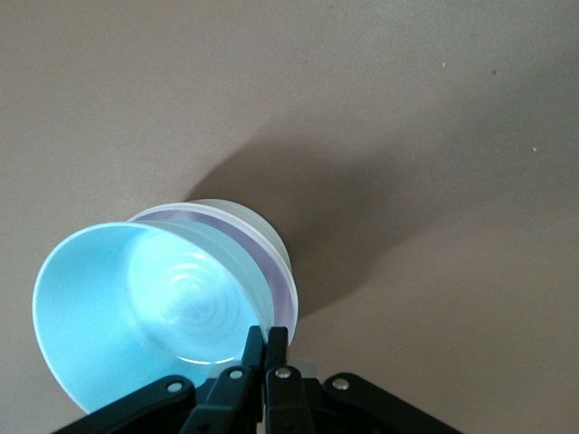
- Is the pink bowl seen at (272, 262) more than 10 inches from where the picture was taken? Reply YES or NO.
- NO
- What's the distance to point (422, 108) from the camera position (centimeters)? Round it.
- Approximately 19 centimeters.
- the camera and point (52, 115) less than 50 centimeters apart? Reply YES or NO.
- YES
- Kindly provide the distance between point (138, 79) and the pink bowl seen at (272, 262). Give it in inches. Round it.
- I get 5 inches.
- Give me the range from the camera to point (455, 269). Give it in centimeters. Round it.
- Its depth is about 22 centimeters.
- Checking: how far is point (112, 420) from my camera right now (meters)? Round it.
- 0.09 meters.
